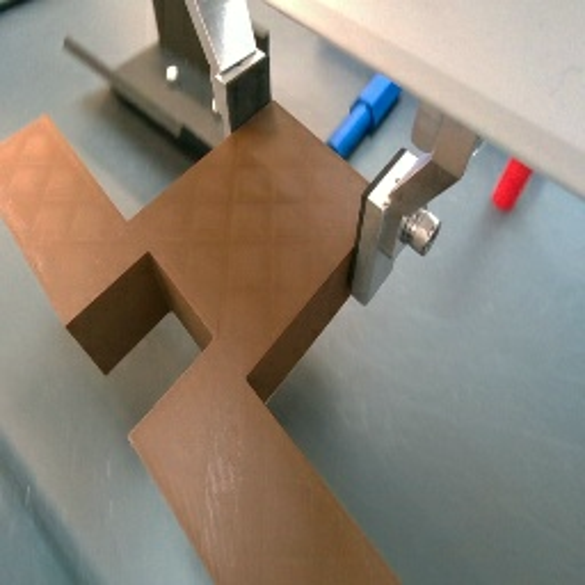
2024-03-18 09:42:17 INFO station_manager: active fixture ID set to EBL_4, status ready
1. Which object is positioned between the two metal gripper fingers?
The brown angular object
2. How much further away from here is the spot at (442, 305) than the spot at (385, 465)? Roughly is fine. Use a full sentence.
Along the optical axis, the spot at (442, 305) is offset behind the spot at (385, 465) by 41 millimetres.
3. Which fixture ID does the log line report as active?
EBL_4
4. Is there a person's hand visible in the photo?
No, there is no hand visible in the photo.
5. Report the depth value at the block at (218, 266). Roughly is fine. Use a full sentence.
The camera sees the block at (218, 266) at a depth of 124 millimetres.
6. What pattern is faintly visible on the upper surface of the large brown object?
A crisscross grid pattern
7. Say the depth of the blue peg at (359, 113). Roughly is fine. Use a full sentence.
The range from the camera to the blue peg at (359, 113) is 258 millimetres.
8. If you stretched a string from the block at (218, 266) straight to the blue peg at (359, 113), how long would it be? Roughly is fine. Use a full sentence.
The block at (218, 266) and the blue peg at (359, 113) are 179 millimetres apart.
